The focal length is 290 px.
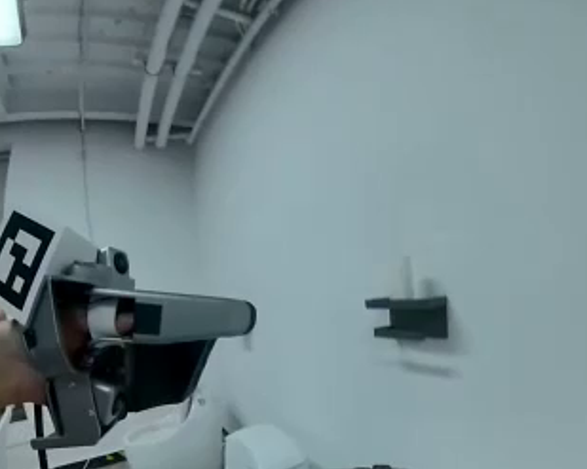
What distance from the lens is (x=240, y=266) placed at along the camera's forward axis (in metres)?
1.595

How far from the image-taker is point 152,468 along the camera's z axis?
4.276 ft

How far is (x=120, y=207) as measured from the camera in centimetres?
237.7

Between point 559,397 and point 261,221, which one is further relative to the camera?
point 261,221

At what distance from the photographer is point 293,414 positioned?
1082 mm

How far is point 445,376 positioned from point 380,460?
386mm

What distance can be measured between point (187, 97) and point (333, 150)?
6.430 feet

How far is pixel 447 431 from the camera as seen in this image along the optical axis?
476mm

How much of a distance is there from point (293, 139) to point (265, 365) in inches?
39.67

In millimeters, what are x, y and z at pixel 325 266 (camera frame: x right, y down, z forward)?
(100, 100, 926)

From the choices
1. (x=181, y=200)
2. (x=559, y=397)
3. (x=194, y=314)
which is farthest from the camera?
(x=181, y=200)

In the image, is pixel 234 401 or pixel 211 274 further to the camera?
pixel 211 274

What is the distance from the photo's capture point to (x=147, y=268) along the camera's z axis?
237.4 centimetres

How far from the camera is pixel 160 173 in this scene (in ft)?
8.508

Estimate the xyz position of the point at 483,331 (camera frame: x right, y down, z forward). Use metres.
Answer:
(0.366, 0.172, 0.455)

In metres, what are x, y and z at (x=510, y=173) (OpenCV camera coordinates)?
(0.384, -0.140, 0.454)

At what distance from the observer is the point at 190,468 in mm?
1355

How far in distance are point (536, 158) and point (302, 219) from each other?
0.758 metres

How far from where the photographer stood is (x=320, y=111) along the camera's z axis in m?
1.017

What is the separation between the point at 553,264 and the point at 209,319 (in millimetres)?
516

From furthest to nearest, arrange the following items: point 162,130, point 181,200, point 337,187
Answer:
point 181,200
point 162,130
point 337,187

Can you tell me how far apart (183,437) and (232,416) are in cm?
51.9

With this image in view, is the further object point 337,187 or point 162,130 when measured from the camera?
point 162,130
